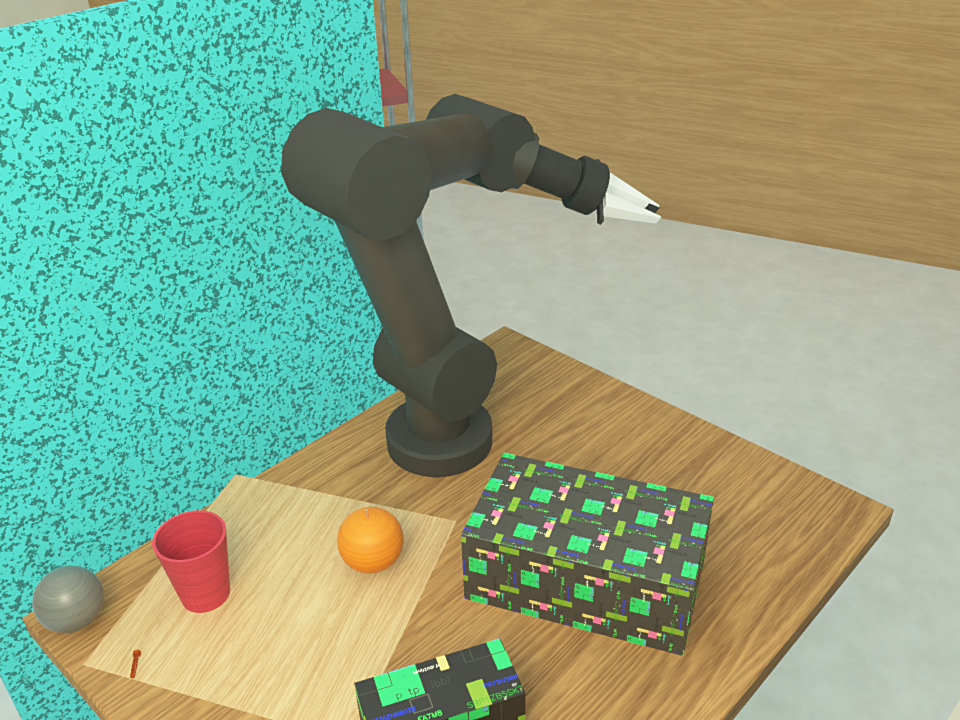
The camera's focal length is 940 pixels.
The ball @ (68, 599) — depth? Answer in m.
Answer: 0.915
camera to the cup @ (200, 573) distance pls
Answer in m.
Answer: 0.928
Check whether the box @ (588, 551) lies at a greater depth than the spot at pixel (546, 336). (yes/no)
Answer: no
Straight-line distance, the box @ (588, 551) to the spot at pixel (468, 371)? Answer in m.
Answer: 0.273
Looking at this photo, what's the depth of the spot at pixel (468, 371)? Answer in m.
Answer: 1.075
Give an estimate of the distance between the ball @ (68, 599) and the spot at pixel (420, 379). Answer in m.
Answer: 0.422
